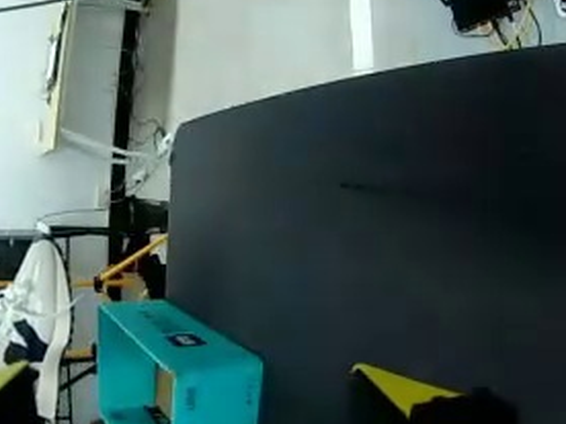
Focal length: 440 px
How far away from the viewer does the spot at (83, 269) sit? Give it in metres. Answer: The z-distance from the camera to the spot at (83, 269) is 3.136m.
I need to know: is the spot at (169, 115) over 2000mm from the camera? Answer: Yes
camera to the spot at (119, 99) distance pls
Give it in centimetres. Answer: The distance from the camera to the spot at (119, 99) is 330.6cm.
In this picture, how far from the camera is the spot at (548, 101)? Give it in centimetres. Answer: From the viewpoint of this photo, the spot at (548, 101) is 33.7cm away.
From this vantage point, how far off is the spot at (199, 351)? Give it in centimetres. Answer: In this image, the depth of the spot at (199, 351) is roughly 66.5cm.
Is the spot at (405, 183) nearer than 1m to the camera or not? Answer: Yes
